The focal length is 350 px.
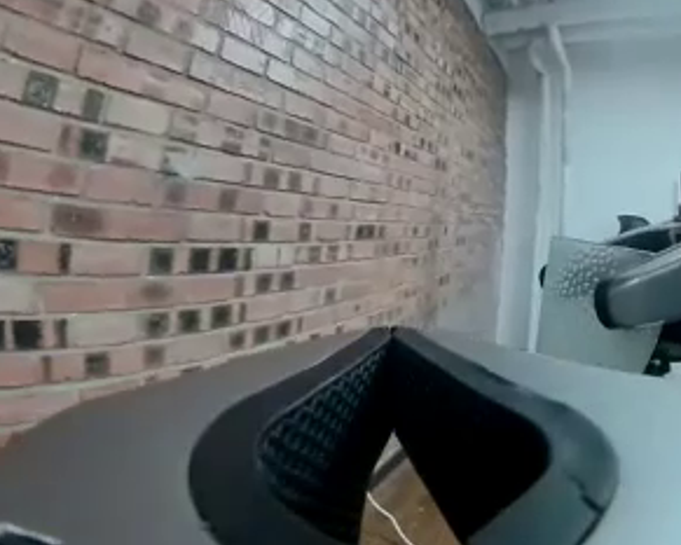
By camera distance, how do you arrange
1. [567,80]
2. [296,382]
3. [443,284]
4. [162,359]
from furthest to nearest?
[567,80] > [443,284] > [162,359] > [296,382]

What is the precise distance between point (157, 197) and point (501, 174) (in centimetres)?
246.0

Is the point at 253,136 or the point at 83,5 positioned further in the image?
the point at 253,136

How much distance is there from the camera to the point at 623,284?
0.424ft

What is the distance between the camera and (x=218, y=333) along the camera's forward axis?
76.2 cm

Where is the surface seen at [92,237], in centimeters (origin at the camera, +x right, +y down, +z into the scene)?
(-39.4, -3.1, 52.6)

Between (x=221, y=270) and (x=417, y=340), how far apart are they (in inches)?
26.77

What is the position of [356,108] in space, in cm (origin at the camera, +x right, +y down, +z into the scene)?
(4.0, -47.3, 95.5)

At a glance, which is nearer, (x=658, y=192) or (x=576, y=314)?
(x=576, y=314)

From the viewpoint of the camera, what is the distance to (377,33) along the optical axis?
95.3 centimetres

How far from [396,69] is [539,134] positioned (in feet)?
6.116

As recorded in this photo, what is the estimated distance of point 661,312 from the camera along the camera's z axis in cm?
12.2

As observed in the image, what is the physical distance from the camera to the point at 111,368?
23.54 inches

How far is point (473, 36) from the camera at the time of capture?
5.365 ft

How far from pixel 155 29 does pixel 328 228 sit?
631 mm

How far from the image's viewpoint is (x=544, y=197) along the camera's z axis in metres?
2.156

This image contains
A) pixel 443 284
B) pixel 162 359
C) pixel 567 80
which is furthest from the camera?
pixel 567 80

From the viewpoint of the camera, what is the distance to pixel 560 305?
176 millimetres

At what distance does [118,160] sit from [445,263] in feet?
4.823

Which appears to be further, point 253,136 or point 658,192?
point 658,192

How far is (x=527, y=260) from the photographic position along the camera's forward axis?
2528mm

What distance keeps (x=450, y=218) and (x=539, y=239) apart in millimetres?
1002

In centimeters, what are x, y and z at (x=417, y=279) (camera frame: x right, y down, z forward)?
(31.2, 3.6, 146.2)
